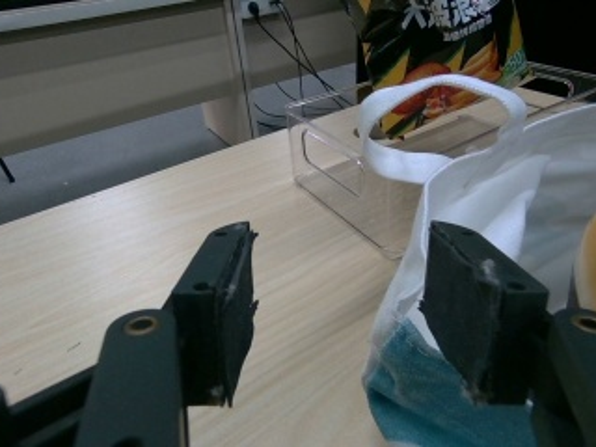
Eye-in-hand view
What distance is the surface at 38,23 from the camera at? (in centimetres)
118.1
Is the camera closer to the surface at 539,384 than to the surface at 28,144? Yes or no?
Yes
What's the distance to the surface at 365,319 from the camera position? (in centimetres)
26.2
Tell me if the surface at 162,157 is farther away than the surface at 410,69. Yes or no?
Yes
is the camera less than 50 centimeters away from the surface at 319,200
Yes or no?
Yes
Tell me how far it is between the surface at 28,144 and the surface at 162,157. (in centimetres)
65.4
